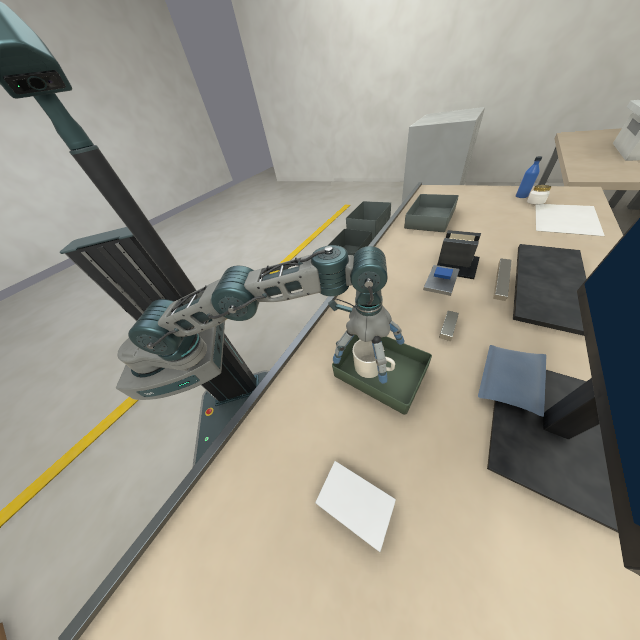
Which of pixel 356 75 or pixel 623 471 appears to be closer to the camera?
pixel 623 471

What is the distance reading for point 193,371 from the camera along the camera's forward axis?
70.6 cm

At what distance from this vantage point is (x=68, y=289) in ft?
10.633

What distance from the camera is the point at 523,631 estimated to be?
399 millimetres

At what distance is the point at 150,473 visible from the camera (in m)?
1.379

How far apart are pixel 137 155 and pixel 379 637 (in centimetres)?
670.1

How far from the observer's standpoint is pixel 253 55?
4045 millimetres

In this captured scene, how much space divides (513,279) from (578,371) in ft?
1.501

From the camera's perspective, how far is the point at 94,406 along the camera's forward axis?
1781 mm

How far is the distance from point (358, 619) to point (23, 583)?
1825 millimetres

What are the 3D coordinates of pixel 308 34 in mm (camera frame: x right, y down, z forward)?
(-177, -4385, 3495)

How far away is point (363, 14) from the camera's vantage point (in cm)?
308.3

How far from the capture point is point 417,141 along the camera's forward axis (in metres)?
2.799

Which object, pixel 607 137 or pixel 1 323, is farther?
pixel 1 323

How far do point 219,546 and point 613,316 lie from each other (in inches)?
38.25

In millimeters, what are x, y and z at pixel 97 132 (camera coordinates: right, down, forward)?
(-3870, -3261, 3958)

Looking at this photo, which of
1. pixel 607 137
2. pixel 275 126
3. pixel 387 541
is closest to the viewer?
pixel 387 541

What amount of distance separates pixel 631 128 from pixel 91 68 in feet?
22.857

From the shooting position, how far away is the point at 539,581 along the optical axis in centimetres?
43.3

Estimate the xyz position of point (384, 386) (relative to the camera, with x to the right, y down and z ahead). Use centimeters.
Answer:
(21.1, 21.7, 74.3)

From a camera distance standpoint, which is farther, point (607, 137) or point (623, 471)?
point (607, 137)

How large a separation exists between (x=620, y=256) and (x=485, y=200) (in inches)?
54.03

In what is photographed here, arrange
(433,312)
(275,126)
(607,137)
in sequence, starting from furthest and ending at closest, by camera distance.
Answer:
(275,126) → (607,137) → (433,312)
